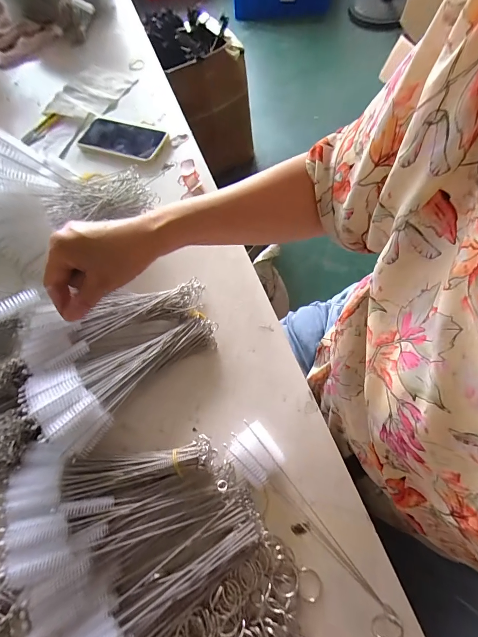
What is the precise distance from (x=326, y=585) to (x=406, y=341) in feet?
0.825

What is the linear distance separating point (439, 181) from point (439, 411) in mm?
128

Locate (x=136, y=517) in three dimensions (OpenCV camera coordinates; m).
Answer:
(-0.099, 0.193, 0.296)

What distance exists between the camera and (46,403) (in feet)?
0.967

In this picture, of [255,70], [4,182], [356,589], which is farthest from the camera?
[255,70]

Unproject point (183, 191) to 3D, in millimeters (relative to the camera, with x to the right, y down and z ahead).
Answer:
(-90, -204, 494)

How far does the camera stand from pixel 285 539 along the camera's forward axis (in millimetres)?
298

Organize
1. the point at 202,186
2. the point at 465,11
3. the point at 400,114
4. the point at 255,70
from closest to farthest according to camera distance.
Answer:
the point at 465,11 → the point at 400,114 → the point at 202,186 → the point at 255,70

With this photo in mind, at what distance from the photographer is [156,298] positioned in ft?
1.272

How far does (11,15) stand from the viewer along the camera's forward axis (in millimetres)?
711

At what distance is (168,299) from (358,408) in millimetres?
252

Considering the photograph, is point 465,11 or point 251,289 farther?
point 251,289

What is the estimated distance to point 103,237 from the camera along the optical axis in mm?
255

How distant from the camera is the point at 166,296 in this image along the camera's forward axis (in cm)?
39.2

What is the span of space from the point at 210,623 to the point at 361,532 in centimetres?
15.8

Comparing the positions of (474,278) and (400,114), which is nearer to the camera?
(474,278)

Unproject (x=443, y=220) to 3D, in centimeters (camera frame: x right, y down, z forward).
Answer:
(11.6, -5.6, 17.5)

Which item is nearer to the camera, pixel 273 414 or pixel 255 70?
pixel 273 414

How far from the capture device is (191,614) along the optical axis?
276 millimetres

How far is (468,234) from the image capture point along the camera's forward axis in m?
0.154

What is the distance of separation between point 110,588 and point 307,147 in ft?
6.548

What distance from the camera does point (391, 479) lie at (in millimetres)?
258

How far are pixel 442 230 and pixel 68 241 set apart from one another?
0.882ft
